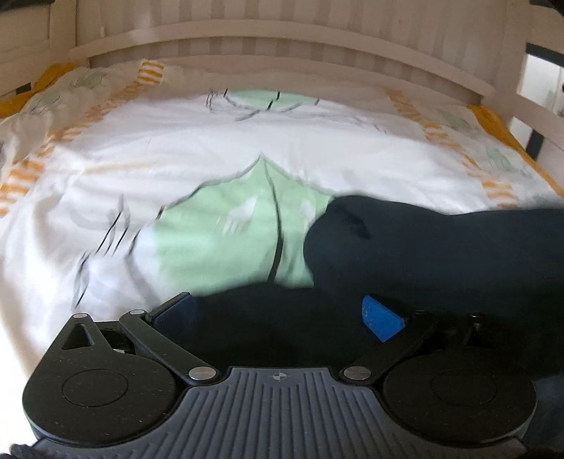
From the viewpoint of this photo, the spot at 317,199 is twenty-nine centimetres away.
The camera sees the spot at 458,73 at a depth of seventy centimetres.
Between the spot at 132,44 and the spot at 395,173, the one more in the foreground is the spot at 395,173.
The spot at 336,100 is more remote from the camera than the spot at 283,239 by thirty-five centimetres.
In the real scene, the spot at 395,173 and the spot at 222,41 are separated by seventy-seven centimetres, point to point.
